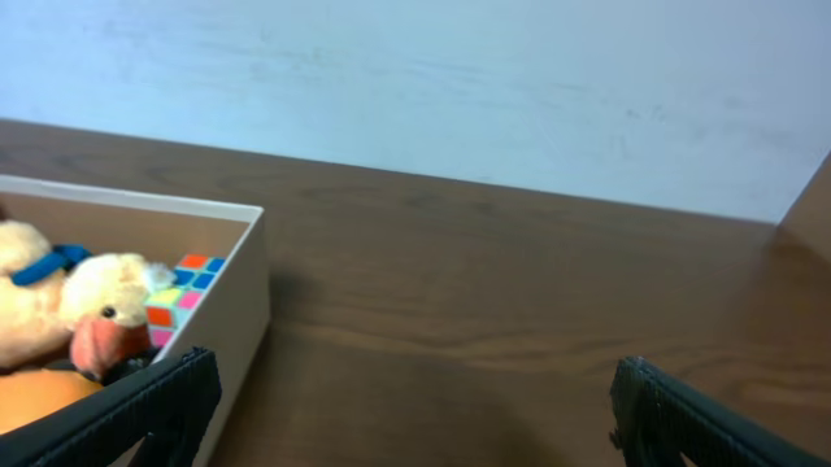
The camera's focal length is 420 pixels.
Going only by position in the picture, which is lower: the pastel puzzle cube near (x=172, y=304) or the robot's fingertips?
the robot's fingertips
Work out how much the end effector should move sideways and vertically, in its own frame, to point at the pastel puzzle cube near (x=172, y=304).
5.8 in to the left, then 3.0 in down
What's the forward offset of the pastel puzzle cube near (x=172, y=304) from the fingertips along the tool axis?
5.5 in
